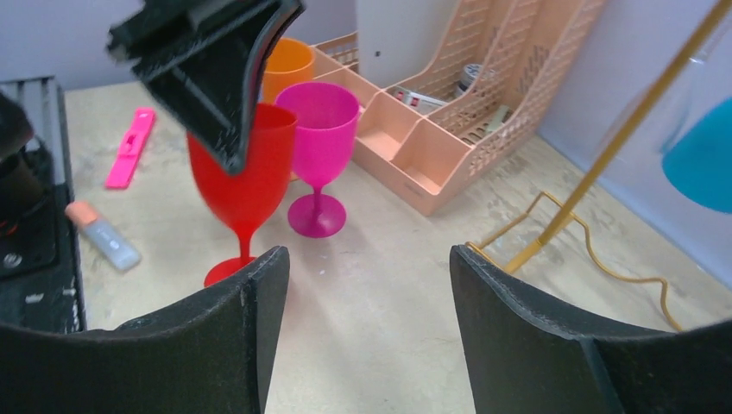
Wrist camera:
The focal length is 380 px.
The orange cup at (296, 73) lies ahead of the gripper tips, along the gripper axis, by 28.8 centimetres.
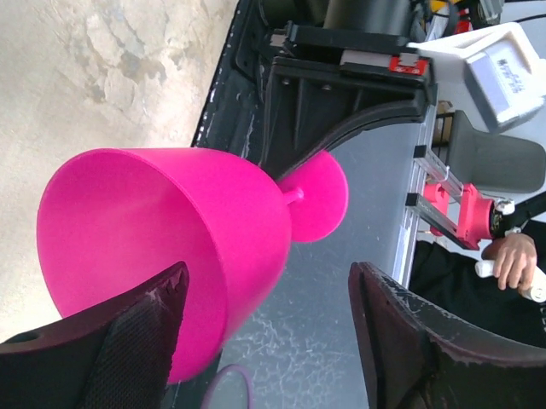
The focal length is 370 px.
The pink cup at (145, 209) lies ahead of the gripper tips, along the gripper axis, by 2.5 centimetres.
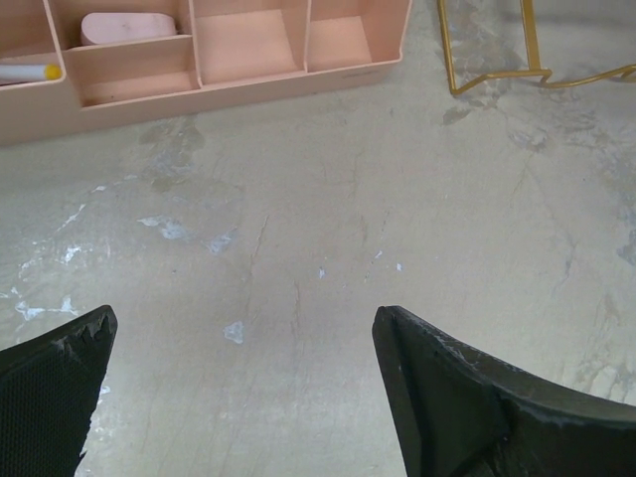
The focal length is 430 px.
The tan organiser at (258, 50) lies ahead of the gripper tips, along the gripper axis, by 24.6 centimetres.
